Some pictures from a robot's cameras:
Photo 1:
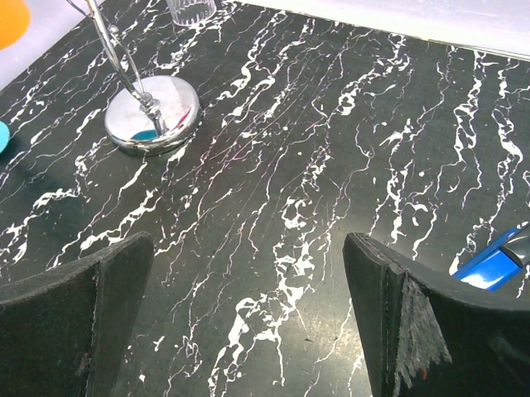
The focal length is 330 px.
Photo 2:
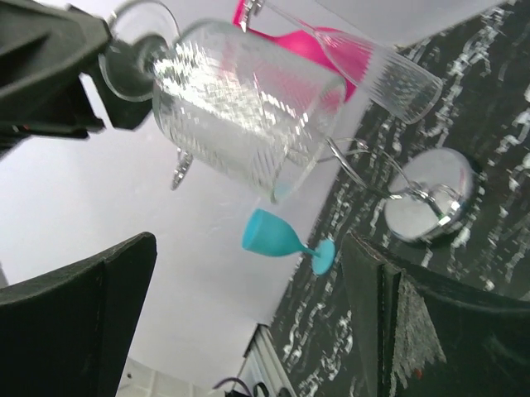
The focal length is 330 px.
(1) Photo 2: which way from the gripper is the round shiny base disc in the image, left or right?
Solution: Right.
